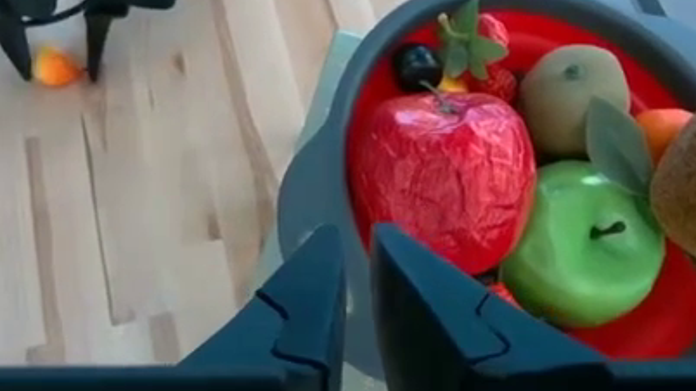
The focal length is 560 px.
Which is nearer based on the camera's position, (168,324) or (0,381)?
(0,381)

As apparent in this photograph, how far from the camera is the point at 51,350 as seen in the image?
0.379m

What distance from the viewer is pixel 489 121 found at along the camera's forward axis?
214mm

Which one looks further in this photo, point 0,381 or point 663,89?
point 663,89

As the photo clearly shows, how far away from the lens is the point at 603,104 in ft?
0.820

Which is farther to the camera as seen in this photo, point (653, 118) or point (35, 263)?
point (35, 263)

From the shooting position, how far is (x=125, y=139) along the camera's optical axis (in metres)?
0.432

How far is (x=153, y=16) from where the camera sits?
0.467 meters

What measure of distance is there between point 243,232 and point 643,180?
277 millimetres

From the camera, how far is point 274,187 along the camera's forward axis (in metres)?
0.445

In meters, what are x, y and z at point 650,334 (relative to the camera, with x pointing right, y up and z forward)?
(0.131, -0.060, 0.256)

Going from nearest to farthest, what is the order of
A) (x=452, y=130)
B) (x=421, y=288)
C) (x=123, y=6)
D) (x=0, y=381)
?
(x=0, y=381) < (x=421, y=288) < (x=452, y=130) < (x=123, y=6)

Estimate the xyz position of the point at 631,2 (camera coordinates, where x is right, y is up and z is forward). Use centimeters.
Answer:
(85.0, 58.2, 170.4)

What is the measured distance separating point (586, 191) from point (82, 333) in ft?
1.089

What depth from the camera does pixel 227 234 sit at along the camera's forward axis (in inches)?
16.77

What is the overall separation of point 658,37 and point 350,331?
21.0 centimetres

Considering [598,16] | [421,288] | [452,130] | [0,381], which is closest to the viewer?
[0,381]

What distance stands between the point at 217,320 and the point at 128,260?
78 mm

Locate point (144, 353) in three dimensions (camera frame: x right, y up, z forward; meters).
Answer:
(-0.141, -0.109, 0.391)

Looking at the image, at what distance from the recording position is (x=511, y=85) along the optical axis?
0.913 ft

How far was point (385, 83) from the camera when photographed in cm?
25.5

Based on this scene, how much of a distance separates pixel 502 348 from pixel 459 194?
0.148m
